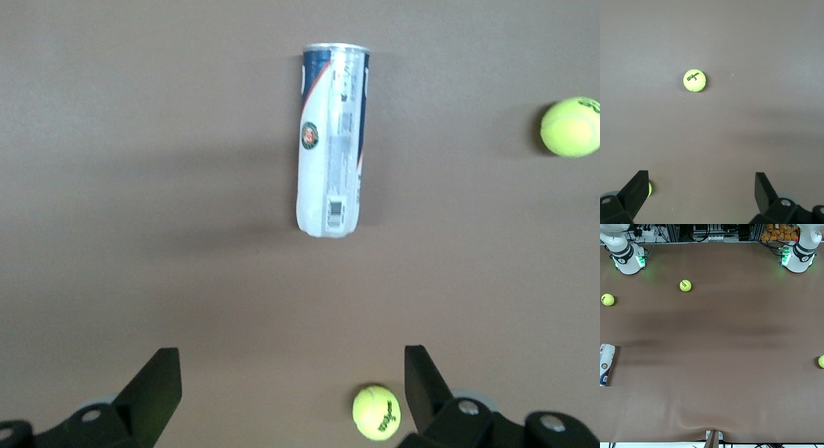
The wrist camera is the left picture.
The end effector reaches the can located at x=334, y=140 with its fingertips after moving 31 mm right, 110 mm up and 258 mm forward.
